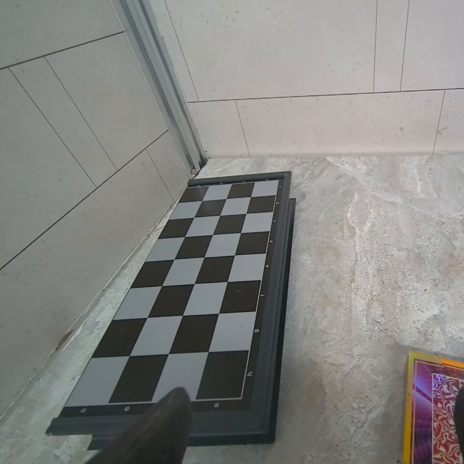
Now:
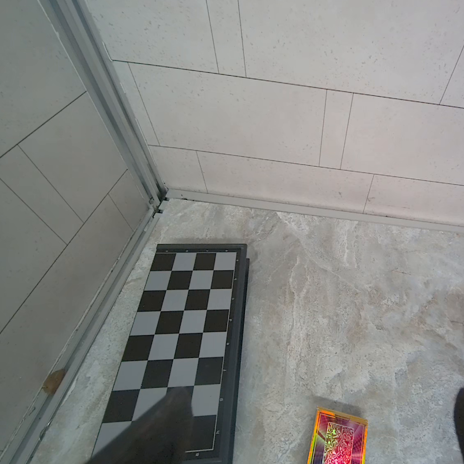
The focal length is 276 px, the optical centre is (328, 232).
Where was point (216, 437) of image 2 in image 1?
[246, 381]
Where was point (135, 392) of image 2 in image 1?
[141, 321]
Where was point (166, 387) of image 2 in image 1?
[181, 315]
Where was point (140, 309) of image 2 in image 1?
[161, 237]
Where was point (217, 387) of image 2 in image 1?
[251, 315]
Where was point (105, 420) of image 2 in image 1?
[96, 354]
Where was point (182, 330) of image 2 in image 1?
[209, 255]
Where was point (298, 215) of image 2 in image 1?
[352, 157]
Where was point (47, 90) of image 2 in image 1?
[83, 12]
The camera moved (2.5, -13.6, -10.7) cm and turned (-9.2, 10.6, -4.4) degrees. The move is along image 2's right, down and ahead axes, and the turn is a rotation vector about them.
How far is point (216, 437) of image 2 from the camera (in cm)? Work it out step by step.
Same point in image 1: (246, 381)
Lens distortion: small, but non-square pixels can throw off triangulation
Estimated depth: about 26.8 cm
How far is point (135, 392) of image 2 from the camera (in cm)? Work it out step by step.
Same point in image 1: (141, 321)
Lens distortion: small, but non-square pixels can throw off triangulation
Estimated depth: about 28.4 cm
